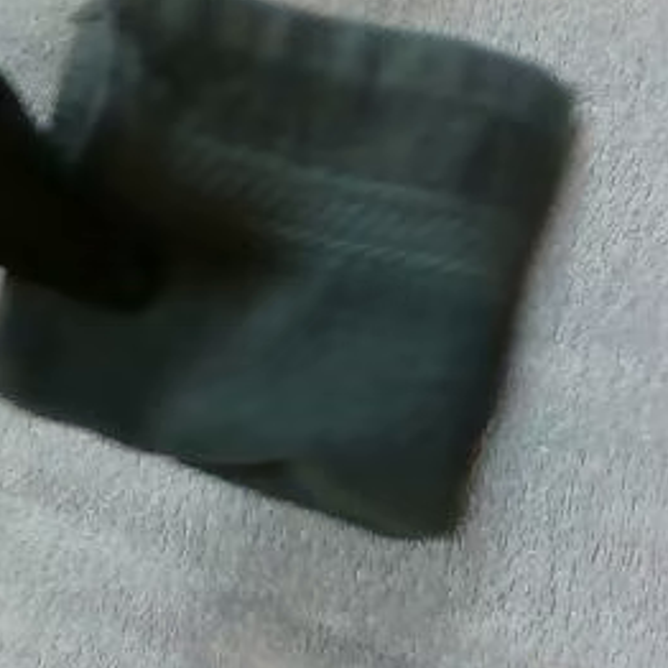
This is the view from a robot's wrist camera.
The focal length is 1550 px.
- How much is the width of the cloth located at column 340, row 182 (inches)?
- 5.1 inches
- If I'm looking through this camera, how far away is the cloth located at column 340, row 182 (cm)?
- 48.4 centimetres
